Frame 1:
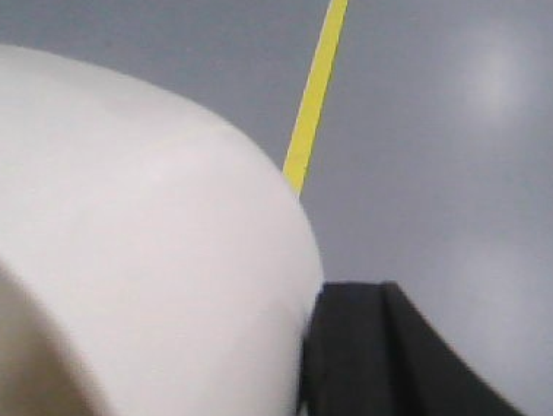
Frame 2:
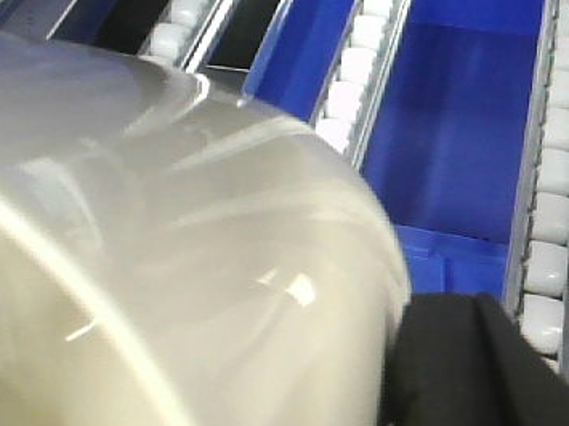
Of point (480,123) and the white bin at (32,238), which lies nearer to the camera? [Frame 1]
the white bin at (32,238)
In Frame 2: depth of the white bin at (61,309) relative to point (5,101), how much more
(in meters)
0.07 m
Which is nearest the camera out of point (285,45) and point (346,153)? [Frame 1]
point (346,153)
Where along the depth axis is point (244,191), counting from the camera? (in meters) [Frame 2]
0.10 m
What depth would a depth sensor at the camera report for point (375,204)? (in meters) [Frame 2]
0.13 m
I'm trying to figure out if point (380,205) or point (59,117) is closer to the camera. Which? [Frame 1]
point (59,117)
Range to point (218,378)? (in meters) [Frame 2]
0.07 m
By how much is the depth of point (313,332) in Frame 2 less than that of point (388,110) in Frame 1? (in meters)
1.61 m
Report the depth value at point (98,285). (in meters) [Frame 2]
0.07 m
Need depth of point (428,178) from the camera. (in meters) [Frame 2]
0.89 m
